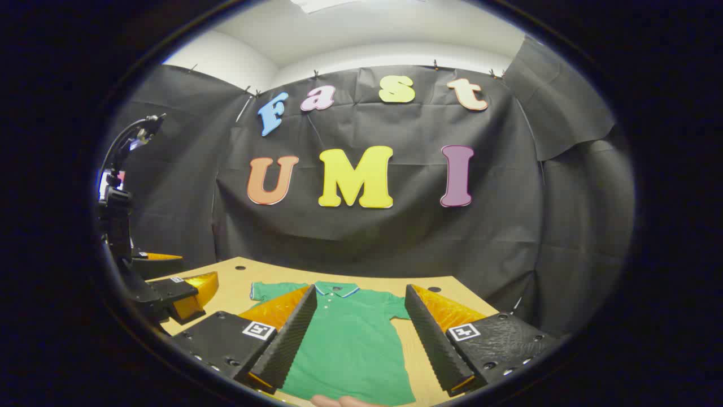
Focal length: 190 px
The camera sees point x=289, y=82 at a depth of 98.3 cm.
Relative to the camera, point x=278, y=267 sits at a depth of 79.1 cm.
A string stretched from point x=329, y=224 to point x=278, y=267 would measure 36.6 cm.
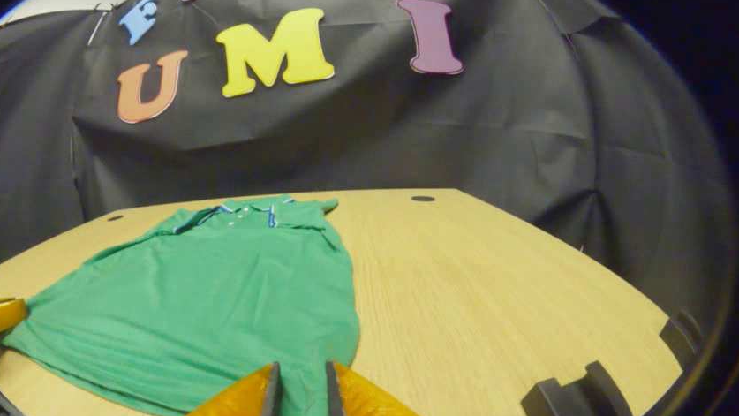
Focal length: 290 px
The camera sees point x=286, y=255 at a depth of 32.3 cm.
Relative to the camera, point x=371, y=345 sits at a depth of 17.3 cm.
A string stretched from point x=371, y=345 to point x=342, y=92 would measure 71.7 cm.
